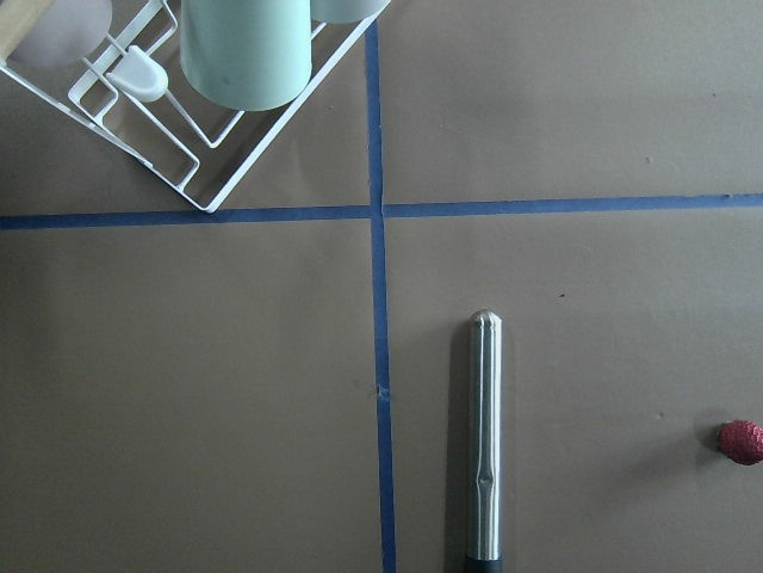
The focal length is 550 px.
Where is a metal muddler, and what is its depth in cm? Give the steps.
Pixel: (483, 525)
Endpoints: (470, 441), (500, 441)
Span in pixels = 500 - 470 = 30 px
Physical span ~ 2.1 cm
Distance = focal length * physical span / span in pixels = 550 * 2.1 / 30 = 38.5 cm
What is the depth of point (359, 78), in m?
0.41
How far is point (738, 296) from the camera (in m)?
0.41
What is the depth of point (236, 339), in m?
0.41
